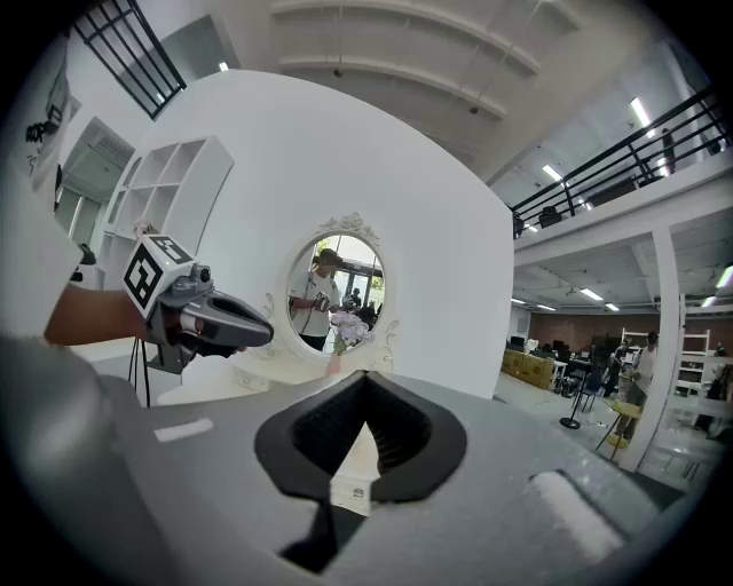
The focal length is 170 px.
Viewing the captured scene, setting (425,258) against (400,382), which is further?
(425,258)

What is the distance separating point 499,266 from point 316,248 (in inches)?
40.45

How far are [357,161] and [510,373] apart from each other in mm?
6148

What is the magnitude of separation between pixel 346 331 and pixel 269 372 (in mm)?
414

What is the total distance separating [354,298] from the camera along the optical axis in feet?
2.58

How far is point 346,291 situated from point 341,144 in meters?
0.83

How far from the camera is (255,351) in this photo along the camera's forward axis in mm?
697

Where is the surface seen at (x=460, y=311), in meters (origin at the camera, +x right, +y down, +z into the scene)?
(0.482, 0.114, 0.821)

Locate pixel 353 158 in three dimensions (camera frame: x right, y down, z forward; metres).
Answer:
(-0.075, -0.715, 0.809)

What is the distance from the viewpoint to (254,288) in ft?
2.37

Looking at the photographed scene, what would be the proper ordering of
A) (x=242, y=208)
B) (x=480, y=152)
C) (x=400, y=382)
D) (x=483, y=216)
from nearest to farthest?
(x=400, y=382) < (x=242, y=208) < (x=483, y=216) < (x=480, y=152)

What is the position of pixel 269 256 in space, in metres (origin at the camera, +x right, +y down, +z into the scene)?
(-0.455, -0.154, 0.740)

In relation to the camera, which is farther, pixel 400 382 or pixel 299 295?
pixel 299 295

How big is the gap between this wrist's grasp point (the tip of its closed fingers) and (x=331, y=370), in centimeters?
64.7

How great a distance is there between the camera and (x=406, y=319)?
779 millimetres

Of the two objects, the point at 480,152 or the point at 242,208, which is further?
the point at 480,152

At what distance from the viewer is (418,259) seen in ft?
2.64

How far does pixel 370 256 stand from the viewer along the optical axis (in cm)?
80.0

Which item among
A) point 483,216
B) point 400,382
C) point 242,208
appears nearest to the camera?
point 400,382

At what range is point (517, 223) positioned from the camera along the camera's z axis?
9.420 feet

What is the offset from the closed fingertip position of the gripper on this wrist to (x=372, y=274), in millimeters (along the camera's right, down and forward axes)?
(34, -126, 690)

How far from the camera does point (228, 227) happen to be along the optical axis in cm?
74.1

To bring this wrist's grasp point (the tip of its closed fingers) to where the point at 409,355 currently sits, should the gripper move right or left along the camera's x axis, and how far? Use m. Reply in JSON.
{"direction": "right", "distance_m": 0.208}

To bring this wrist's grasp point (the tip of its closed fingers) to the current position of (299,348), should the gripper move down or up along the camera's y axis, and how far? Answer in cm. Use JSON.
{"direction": "down", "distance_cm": 20.9}

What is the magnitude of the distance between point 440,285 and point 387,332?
1.133 feet

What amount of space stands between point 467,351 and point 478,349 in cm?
7.2

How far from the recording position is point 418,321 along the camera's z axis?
2.584ft
